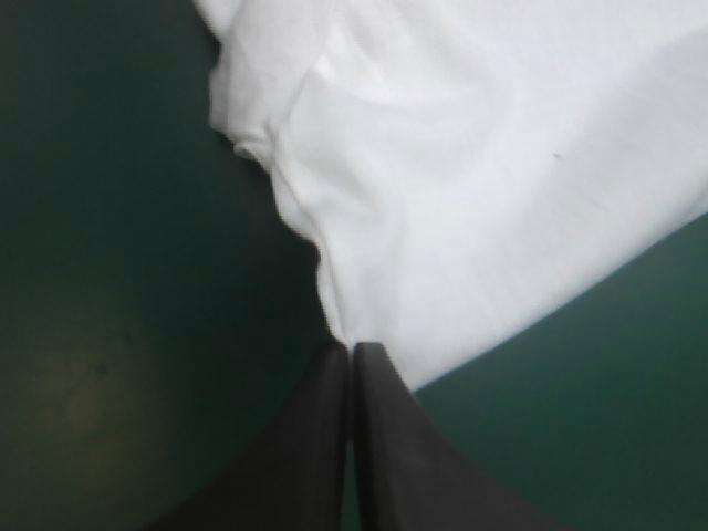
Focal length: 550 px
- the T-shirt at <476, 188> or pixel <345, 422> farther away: the T-shirt at <476, 188>
